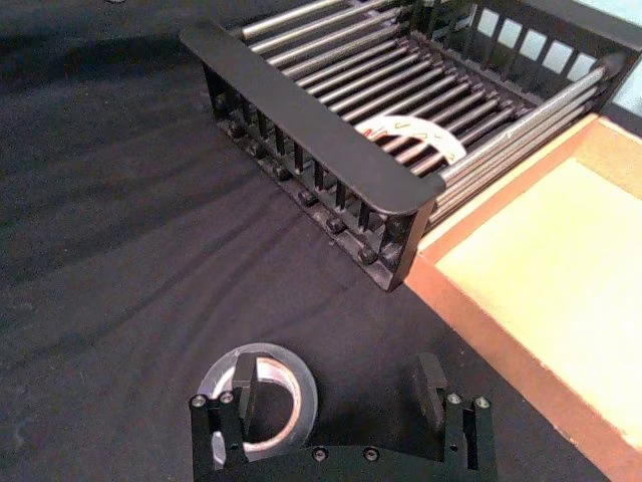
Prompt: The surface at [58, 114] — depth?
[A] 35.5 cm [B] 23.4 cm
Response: A

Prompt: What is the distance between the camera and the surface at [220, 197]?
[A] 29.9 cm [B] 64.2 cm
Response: A

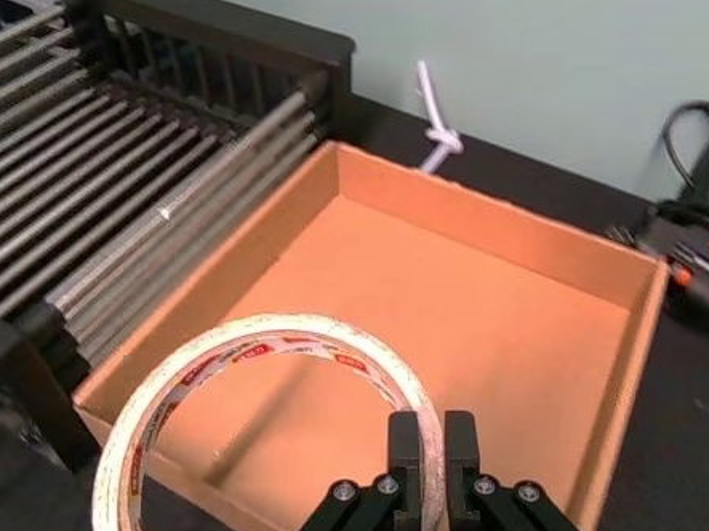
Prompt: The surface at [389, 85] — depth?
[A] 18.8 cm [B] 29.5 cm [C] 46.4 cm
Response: C

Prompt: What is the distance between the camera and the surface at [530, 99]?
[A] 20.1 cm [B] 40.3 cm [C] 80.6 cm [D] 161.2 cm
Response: B

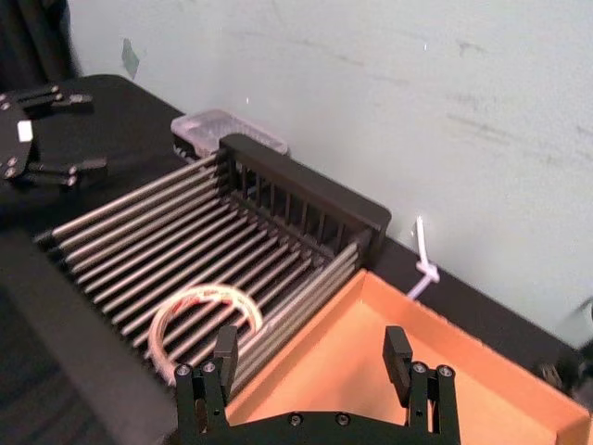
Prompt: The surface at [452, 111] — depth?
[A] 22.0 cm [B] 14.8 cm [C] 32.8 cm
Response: C

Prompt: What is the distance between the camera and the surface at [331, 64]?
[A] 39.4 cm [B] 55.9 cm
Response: A

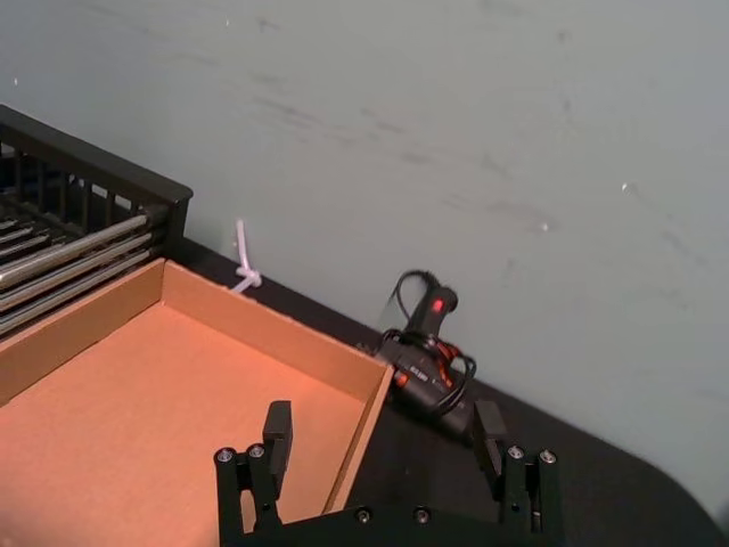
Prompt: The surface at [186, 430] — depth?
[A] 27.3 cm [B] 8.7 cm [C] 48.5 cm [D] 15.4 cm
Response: A

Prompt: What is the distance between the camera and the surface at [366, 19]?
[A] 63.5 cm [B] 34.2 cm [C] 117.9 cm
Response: B

